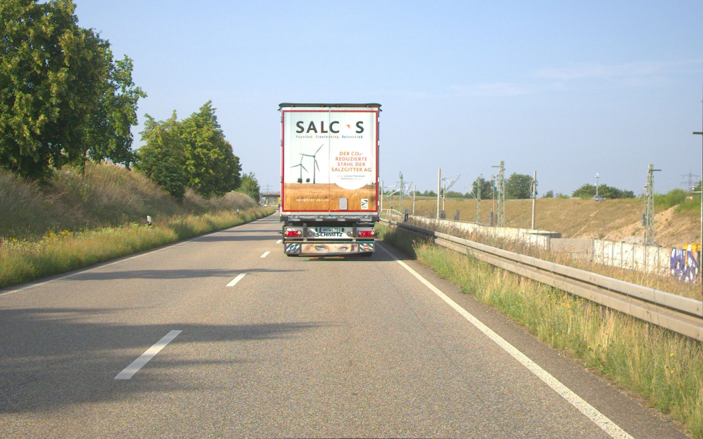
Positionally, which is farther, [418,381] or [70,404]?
[418,381]

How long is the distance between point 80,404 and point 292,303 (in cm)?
971

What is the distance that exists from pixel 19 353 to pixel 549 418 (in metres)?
6.08

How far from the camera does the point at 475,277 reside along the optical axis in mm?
22330

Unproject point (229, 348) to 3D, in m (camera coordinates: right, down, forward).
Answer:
(-1.26, 1.39, 13.11)

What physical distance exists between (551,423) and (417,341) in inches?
210

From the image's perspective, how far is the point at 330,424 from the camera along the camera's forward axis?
8.77 metres

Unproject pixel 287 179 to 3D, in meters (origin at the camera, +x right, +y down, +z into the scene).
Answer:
(-1.52, -0.89, 31.08)

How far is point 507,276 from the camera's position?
818 inches

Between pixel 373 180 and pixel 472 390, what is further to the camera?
pixel 373 180

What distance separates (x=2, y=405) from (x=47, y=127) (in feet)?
125

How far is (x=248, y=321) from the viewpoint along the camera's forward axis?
16.2 metres

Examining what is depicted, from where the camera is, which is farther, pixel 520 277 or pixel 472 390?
pixel 520 277

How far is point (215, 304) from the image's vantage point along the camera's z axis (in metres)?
18.9

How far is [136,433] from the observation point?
835 cm

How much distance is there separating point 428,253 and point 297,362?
20426 millimetres

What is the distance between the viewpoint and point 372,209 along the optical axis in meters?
31.3

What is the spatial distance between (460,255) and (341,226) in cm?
803

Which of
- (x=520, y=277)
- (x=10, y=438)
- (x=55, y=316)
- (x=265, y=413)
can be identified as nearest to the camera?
(x=10, y=438)

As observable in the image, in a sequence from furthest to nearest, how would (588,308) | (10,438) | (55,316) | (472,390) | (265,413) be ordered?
(55,316) > (588,308) > (472,390) > (265,413) > (10,438)

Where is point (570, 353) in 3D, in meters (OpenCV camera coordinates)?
(2.25, 1.40, 12.76)

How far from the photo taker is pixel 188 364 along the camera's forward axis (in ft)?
38.9

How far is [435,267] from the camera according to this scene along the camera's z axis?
96.8 feet
